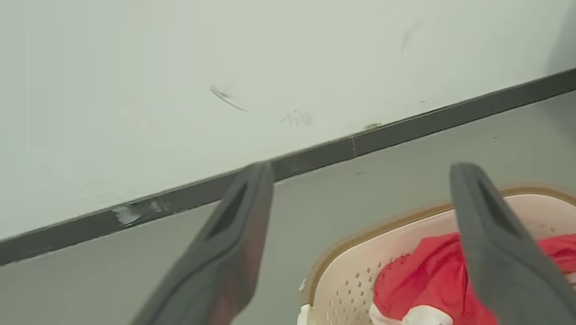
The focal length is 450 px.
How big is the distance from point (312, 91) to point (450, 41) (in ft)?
0.685

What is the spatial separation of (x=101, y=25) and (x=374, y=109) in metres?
0.372

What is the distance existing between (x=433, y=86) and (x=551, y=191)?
0.289m

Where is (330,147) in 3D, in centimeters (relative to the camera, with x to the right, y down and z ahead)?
(6.7, -2.3, 70.3)

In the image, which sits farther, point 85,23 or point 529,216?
point 85,23

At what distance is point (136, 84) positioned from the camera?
583 mm

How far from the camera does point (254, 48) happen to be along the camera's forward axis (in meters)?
0.570

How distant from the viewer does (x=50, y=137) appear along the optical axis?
62.0 centimetres

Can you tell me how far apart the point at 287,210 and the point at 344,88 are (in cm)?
19.6

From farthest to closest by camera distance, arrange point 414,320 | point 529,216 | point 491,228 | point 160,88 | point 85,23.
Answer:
point 160,88 → point 85,23 → point 529,216 → point 414,320 → point 491,228

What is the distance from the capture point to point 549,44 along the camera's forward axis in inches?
24.67

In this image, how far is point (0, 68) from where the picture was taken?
0.548 m

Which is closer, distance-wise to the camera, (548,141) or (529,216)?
(529,216)

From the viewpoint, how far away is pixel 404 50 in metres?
0.600

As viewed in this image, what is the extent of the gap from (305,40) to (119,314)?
1.377 ft

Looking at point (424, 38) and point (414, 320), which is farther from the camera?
point (424, 38)

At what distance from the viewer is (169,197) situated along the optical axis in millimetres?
723

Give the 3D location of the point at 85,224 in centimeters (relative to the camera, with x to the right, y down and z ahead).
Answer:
(-29.0, 8.8, 73.0)

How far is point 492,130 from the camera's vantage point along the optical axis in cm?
68.1

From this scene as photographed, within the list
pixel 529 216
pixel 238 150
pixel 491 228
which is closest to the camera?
pixel 491 228

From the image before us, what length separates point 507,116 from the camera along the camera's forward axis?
2.276 ft

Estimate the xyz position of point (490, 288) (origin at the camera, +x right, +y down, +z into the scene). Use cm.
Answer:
(3.7, 2.3, 8.0)

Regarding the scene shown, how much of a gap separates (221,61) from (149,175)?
0.708 ft
